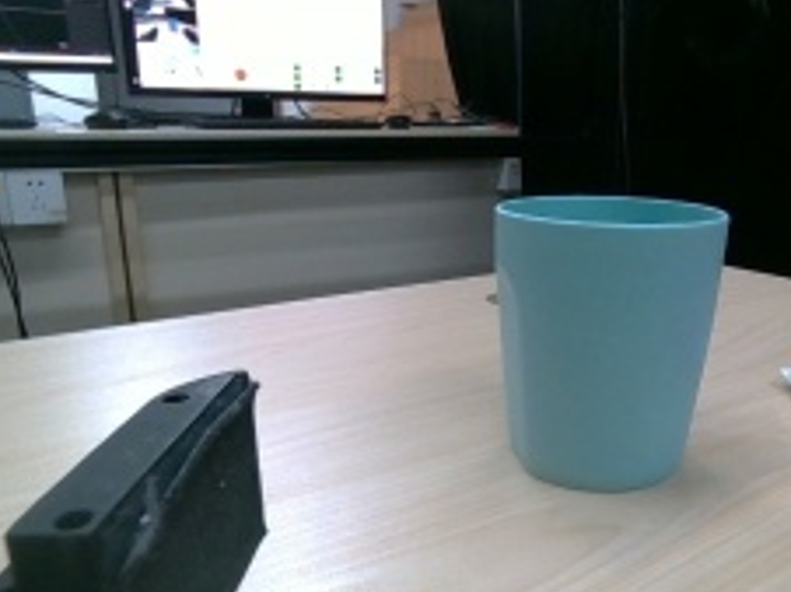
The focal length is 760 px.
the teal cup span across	7.5 centimeters
